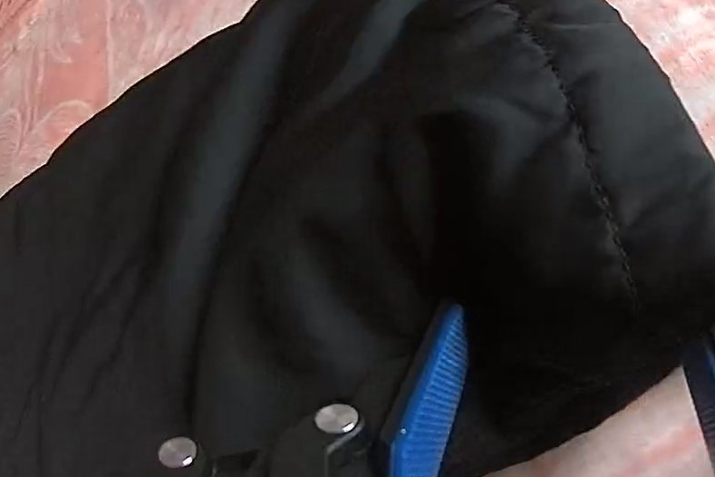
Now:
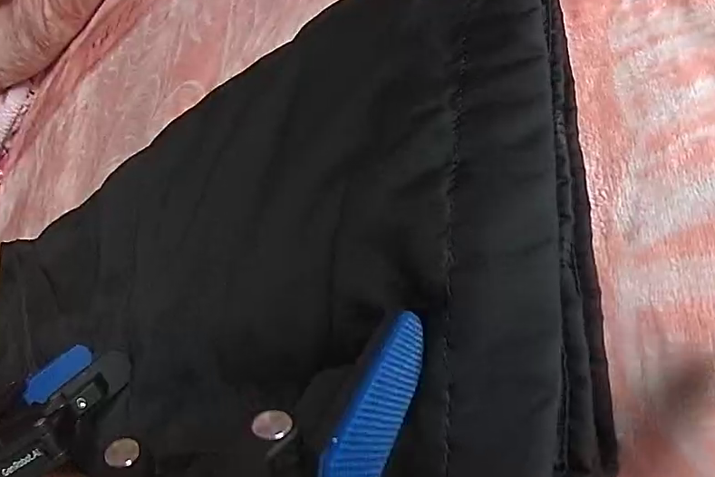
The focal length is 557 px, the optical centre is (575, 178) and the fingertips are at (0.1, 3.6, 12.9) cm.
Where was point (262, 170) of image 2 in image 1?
[260, 130]
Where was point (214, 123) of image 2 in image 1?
[163, 109]
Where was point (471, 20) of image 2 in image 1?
out of view
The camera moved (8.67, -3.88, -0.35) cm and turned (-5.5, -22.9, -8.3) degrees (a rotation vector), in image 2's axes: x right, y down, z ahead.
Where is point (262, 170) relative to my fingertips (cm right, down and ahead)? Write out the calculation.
In image 1: (260, 130)
Lens distortion: noticeable, but triangulation still works here
Without the rotation = (260, 130) rotated by (5.5, 22.9, 8.3) degrees = (520, 59)
Shift in x = 520 - 262 = 258 px
Pixels from centre = 520 - 575 = -55 px
Depth = (focal length · move right - pixels from centre · move ahead) / shift = (557 · 8.67 - (-55) · (-0.35)) / 258 = (4829.19 - 19.25) / 258 = 4809.94 / 258 = 18.6 cm
Right of the camera ≈ -11.8 cm
Down from the camera ≈ -0.3 cm
Offset = (right, down, depth) - fingertips = (-11.8, -0.3, 18.6) - (0.1, 3.6, 12.9) = (-11.9, -3.9, 5.7) cm
Between the fingers? no
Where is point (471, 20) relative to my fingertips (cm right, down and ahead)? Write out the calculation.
In image 1: out of view, so can't triangulate
Depth ≈ 16.7 cm
Right of the camera ≈ -3.2 cm
Down from the camera ≈ -5.0 cm
Offset = (right, down, depth) - fingertips = (-3.2, -5.0, 16.7) - (0.1, 3.6, 12.9) = (-3.3, -8.6, 3.8) cm
Between the fingers? no
